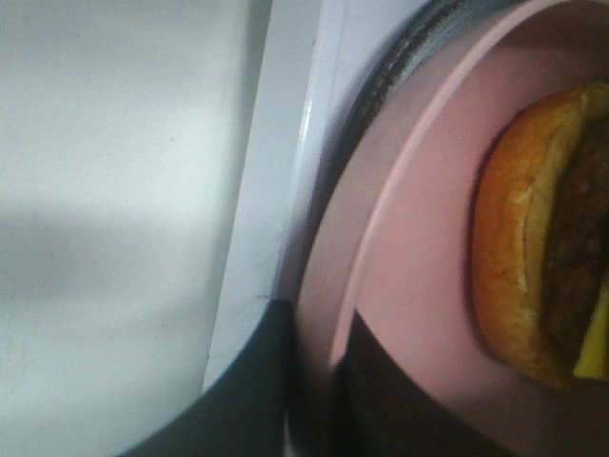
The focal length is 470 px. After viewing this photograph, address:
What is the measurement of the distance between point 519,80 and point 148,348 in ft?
0.48

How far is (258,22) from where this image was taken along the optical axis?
0.548 ft

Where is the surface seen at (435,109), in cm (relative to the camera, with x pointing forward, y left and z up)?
(9.0, -2.5, 1.9)

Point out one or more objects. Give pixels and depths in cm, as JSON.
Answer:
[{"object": "plate", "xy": [409, 238], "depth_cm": 14.2}, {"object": "burger", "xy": [533, 257], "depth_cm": 14.1}]

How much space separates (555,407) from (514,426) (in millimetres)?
19

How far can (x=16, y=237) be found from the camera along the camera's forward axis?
0.13 m

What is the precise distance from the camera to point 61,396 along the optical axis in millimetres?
143

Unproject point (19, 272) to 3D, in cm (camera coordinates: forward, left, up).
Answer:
(13.2, 7.9, -1.7)

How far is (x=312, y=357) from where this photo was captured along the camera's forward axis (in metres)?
0.09

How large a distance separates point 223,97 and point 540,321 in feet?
0.40

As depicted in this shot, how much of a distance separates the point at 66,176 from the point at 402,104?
0.318 feet

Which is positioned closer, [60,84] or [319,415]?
[319,415]

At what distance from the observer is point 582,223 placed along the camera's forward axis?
0.13 meters

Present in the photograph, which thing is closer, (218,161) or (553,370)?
(553,370)

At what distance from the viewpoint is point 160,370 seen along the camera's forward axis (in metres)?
0.16

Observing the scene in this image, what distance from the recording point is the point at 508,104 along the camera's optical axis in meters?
0.15

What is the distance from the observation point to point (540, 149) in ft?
0.47

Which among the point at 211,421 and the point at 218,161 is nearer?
the point at 211,421
